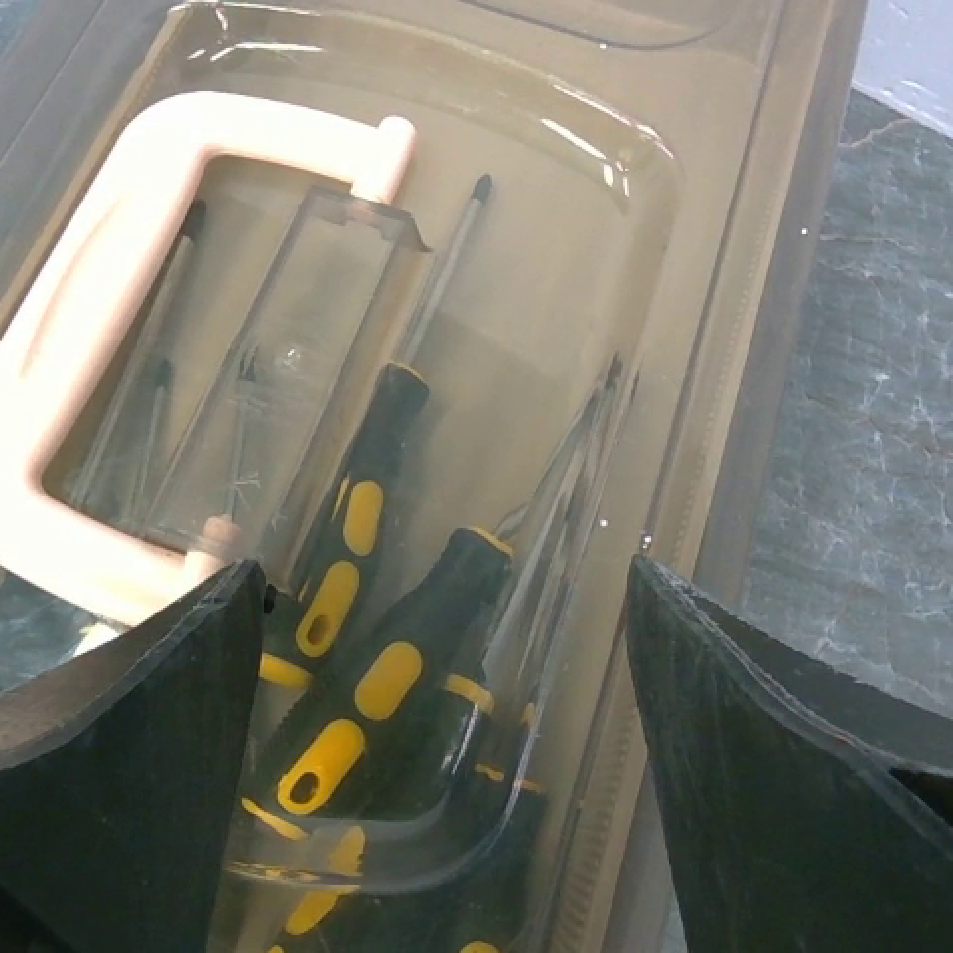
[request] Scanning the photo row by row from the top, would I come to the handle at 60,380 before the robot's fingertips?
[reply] yes
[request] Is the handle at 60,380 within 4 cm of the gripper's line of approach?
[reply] no
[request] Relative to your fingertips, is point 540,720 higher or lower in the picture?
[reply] lower
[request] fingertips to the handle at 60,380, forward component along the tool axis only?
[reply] 0.038 m
